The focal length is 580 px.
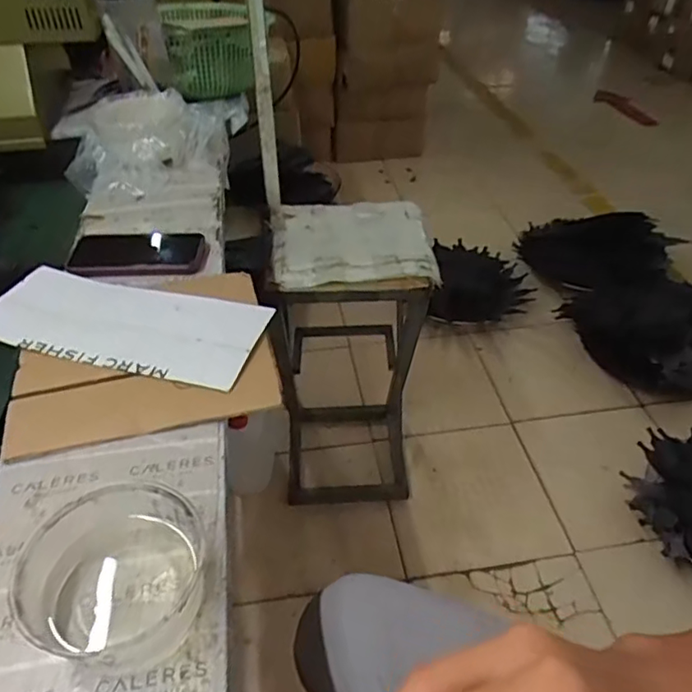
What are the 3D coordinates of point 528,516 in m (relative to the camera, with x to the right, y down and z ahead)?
(0.449, 0.421, 1.427)

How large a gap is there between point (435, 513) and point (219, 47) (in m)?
1.13

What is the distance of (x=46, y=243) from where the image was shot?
94.7cm

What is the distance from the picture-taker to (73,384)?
1.861 ft

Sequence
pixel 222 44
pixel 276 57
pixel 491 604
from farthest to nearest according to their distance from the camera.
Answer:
pixel 276 57
pixel 491 604
pixel 222 44

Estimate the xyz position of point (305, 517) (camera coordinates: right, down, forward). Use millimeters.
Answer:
(-99, 417, 1406)

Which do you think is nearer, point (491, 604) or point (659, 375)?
point (491, 604)

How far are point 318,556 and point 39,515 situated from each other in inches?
38.82

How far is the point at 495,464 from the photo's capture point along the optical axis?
154.8 cm

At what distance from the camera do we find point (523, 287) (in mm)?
1979

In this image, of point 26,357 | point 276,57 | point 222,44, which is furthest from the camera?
point 276,57

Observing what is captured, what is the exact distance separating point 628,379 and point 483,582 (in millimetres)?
787

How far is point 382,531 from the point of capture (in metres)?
1.39

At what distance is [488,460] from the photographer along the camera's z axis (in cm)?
156.2

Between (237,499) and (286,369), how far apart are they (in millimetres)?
366

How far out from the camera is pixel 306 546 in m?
1.38

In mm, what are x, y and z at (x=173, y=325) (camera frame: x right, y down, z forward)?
(-184, -21, 617)

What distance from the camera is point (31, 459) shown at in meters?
0.51

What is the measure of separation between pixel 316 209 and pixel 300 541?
0.77m

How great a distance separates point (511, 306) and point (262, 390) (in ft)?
4.90

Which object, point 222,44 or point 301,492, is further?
point 301,492

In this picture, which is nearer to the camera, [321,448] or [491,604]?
[491,604]

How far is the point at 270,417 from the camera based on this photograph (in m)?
1.51
